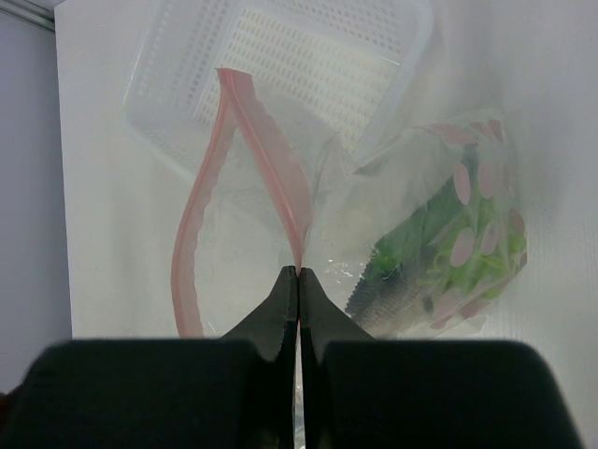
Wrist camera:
In this picture, how far from the camera is the point at column 407, row 231 (centimetres)? No need to be exact.
It's about 35 cm away.
Give the depth of the point at column 389, row 80 relative to the camera. Report lengths in centimetres. No need to be exact.
Somewhere near 42 cm.
depth from camera for the point at column 27, row 171
Report lengths in centimetres. No need to be exact.
71 cm, roughly.
Find the distance between the point at column 452, row 308 and the camera. Report lengths in centimetres. No need to be exact.
Roughly 35 cm.
